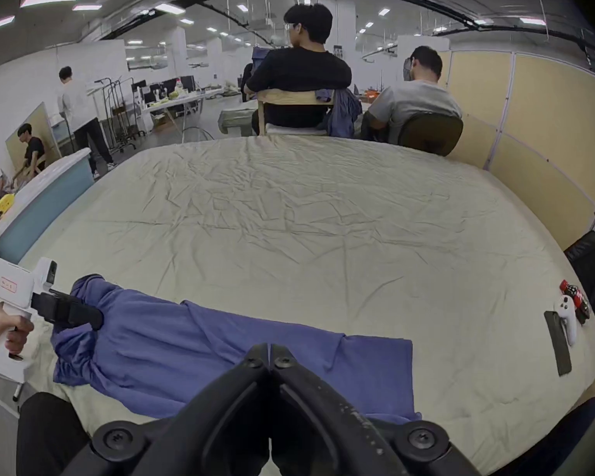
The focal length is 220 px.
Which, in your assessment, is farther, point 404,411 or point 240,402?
point 404,411

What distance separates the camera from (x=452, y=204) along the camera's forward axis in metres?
0.554

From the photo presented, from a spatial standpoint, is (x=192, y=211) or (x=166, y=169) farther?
(x=166, y=169)

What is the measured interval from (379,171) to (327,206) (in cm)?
30.1

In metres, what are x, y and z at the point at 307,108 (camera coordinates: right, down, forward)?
(0.074, -0.753, 1.145)

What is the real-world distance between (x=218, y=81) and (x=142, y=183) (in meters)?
7.337

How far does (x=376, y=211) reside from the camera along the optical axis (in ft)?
1.633

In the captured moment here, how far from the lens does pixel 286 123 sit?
1252mm

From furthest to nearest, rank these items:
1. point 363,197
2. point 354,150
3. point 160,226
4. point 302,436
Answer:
point 354,150
point 363,197
point 160,226
point 302,436

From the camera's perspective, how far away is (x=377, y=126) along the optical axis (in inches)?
46.05

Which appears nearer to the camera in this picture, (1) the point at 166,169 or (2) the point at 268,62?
(1) the point at 166,169

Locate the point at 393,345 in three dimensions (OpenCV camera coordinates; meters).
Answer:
(0.127, 0.135, 0.245)

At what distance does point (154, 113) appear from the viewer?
4.285 metres

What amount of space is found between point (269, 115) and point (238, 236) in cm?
112.3

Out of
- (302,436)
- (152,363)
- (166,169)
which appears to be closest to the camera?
(302,436)

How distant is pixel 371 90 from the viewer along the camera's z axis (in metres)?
5.266

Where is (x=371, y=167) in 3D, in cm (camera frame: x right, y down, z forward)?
(25.3, -23.8, 70.0)

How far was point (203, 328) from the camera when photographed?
0.241 metres

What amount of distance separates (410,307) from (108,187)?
1.021 metres

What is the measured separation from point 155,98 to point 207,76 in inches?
85.14

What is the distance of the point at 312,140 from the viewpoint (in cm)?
91.5

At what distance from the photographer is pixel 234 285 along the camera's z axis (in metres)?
0.333

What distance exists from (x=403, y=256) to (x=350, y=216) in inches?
5.73
